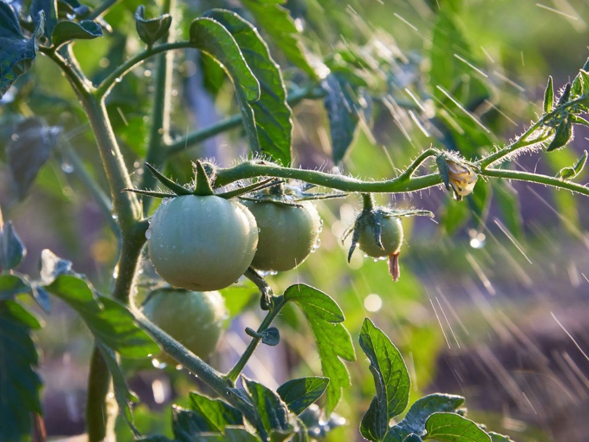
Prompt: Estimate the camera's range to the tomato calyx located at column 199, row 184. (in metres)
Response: Approx. 0.380 metres.

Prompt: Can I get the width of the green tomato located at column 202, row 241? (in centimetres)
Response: Approx. 4.1 centimetres.

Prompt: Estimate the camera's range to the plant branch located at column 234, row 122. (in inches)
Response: Approx. 21.2 inches.

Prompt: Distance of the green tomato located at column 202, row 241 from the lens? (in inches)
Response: Approx. 14.7 inches.

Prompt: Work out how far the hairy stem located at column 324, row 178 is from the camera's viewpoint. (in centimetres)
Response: Approx. 37.7 centimetres.

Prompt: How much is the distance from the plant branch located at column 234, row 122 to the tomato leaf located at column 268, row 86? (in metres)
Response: Approx. 0.103 metres.

